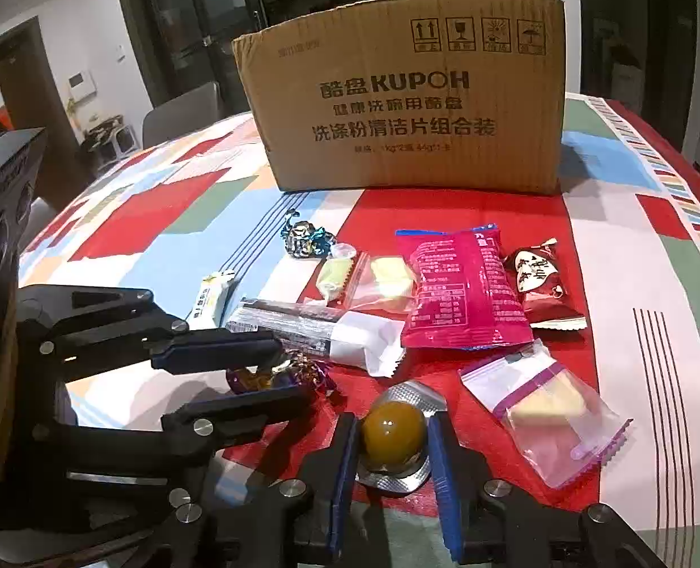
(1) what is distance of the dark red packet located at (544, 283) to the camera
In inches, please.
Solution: 5.6
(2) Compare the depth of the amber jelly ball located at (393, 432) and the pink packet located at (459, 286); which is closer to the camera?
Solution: amber jelly ball
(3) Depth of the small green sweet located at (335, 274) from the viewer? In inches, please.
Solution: 7.6
